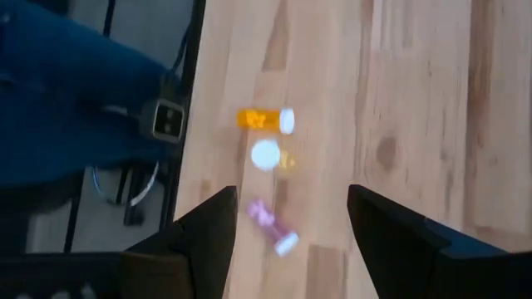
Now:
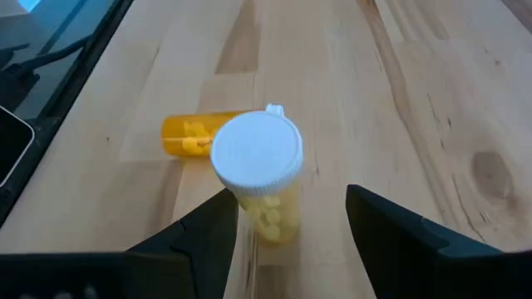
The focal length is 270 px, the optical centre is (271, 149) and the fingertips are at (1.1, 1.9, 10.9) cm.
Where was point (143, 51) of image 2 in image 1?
[220, 45]
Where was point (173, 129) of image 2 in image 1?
[242, 115]
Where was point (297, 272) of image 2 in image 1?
[293, 182]
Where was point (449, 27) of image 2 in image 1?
[416, 35]
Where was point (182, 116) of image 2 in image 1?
[245, 108]
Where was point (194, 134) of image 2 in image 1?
[251, 117]
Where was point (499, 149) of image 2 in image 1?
[397, 136]
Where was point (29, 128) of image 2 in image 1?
[181, 112]
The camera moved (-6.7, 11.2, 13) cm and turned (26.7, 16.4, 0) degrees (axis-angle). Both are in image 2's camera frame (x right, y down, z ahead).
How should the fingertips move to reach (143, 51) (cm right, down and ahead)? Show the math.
Match in image 1: (220, 45)
Lens distortion: small
Without the rotation = (220, 45) rotated by (-26.7, -16.4, 0) degrees = (138, 173)
Disparity in y = 173 − 51 = 122 px
Pixels from centre = 173 − 149 = 24 px
Depth = (focal length × move down − pixels from centre × move ahead) / disparity = (270 × 11.2 − 24 × 13) / 122 = (3024 − 312) / 122 = 2712 / 122 = 22.2 cm
Right of the camera ≈ -10.7 cm
Down from the camera ≈ -8.2 cm
From the fingertips = (right, down, depth) − fingertips = (-10.7, -8.2, 22.2) − (1.1, 1.9, 10.9) = (-11.8, -10.1, 11.3) cm
Between the fingers? no
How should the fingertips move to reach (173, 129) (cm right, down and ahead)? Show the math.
Match in image 1: (242, 115)
Lens distortion: small
Without the rotation = (242, 115) rotated by (-26.7, -16.4, 0) degrees = (153, 248)
Disparity in y = 248 − 129 = 119 px
Pixels from centre = 248 − 149 = 99 px
Depth = (focal length × move down − pixels from centre × move ahead) / disparity = (270 × 11.2 − 99 × 13) / 119 = (3024 − 1287) / 119 = 1737 / 119 = 14.6 cm
Right of the camera = (x − centre x) × depth / focal length = (173 − 271) × 14.6 / 270 = -5.3 cm
Down from the camera = (y − centre y) × depth / focal length = (129 − 149) × 14.6 / 270 = -1.1 cm
From the fingertips = (right, down, depth) − fingertips = (-5.3, -1.1, 14.6) − (1.1, 1.9, 10.9) = (-6.4, -3.0, 3.7) cm
Between the fingers? no
